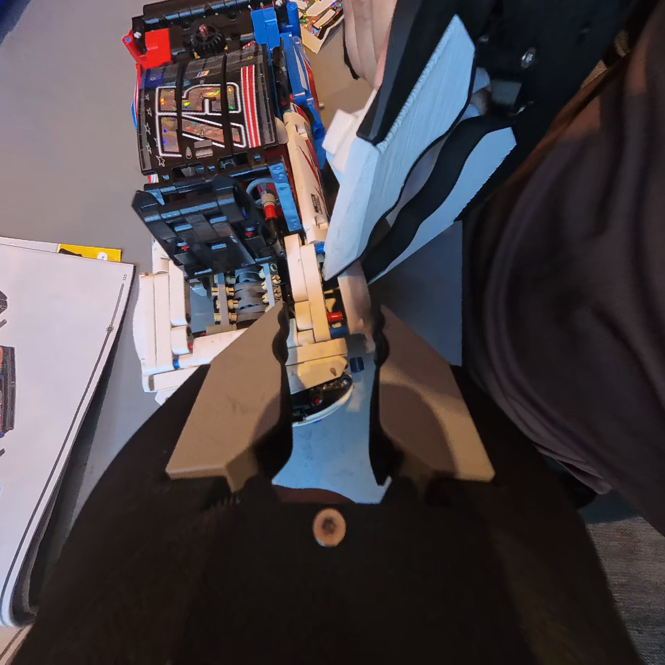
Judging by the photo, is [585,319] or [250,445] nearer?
[250,445]

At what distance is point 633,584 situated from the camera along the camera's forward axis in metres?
0.792

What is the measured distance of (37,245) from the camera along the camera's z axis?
8.88 inches

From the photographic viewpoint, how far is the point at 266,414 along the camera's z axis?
0.075 m

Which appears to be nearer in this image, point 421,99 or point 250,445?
point 250,445

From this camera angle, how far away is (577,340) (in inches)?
6.51

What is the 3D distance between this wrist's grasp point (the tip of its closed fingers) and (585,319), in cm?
14.5

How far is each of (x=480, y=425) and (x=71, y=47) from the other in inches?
16.49

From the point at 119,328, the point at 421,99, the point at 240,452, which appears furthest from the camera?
the point at 119,328

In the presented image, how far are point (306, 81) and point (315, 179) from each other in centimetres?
7.3

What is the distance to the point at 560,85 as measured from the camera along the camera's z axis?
114 mm

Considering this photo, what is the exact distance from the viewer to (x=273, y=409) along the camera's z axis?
0.077m

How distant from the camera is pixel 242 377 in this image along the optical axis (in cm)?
8.7

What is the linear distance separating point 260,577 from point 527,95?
177 mm

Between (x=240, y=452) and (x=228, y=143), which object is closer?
(x=240, y=452)

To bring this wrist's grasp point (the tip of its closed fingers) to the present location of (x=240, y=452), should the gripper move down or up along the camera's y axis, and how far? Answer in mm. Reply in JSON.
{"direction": "down", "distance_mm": 43}

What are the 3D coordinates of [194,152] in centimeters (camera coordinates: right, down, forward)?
(-7.1, -9.3, 14.3)

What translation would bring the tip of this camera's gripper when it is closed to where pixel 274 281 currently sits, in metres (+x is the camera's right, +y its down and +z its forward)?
(-0.033, -0.015, 0.009)

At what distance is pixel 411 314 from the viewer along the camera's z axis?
8.33 inches

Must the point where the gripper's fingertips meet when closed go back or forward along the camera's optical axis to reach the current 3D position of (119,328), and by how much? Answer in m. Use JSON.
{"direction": "forward", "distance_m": 0.065}

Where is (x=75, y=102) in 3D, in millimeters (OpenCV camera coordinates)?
(-220, -197, 239)

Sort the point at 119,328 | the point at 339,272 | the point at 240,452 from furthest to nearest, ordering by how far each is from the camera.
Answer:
the point at 119,328 → the point at 339,272 → the point at 240,452

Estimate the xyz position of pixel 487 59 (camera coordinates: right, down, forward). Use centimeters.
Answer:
(5.9, -10.5, 10.7)

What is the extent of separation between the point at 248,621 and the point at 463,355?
26.1 cm

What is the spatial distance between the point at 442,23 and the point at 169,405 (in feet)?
0.458

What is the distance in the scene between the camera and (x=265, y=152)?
0.143 m

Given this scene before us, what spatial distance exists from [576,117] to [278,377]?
24.5 cm
